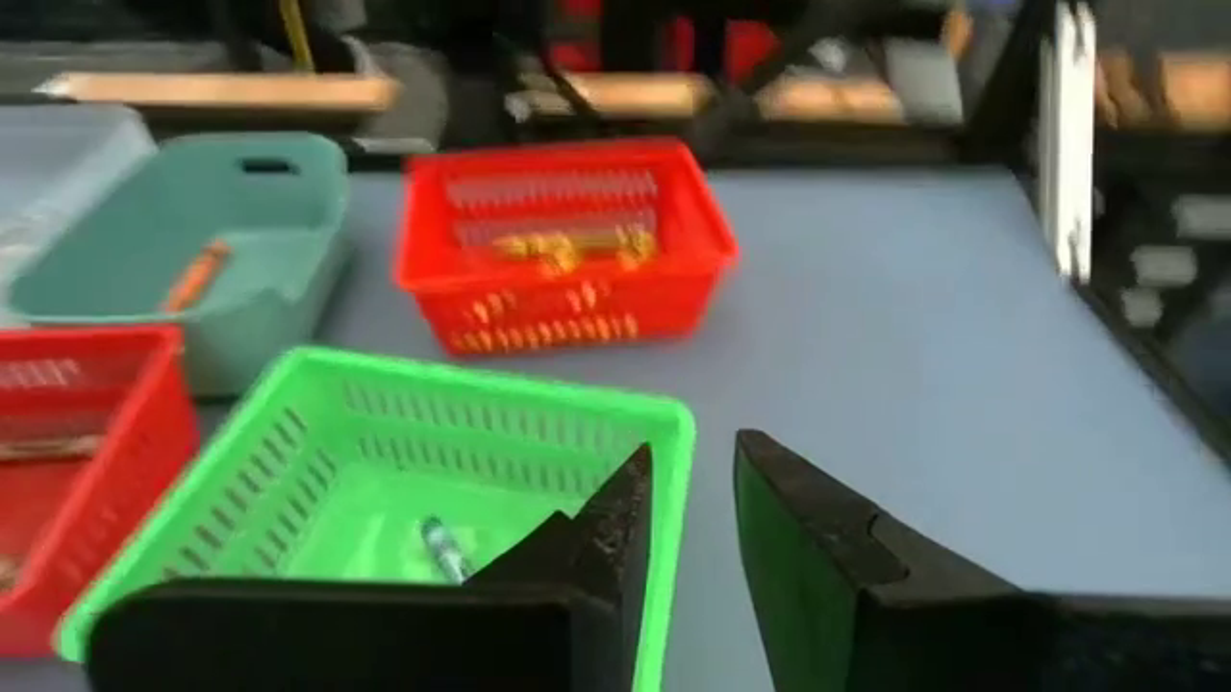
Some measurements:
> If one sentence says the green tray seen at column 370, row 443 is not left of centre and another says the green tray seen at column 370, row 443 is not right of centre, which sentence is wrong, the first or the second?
The first
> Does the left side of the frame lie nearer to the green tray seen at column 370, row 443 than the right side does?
Yes
